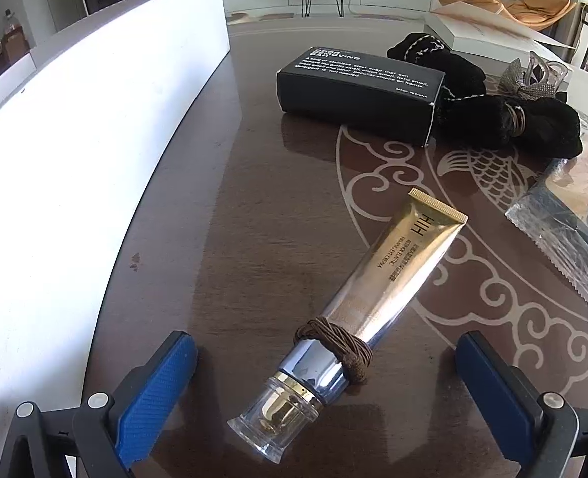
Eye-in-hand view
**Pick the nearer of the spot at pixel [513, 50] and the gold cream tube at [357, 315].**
The gold cream tube at [357, 315]

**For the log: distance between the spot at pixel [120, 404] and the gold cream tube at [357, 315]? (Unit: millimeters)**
80 millimetres

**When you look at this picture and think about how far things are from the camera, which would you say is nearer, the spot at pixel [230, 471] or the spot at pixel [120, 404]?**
The spot at pixel [120, 404]

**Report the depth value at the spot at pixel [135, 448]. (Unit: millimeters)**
60 millimetres

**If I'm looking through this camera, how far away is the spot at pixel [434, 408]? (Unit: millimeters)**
94 millimetres

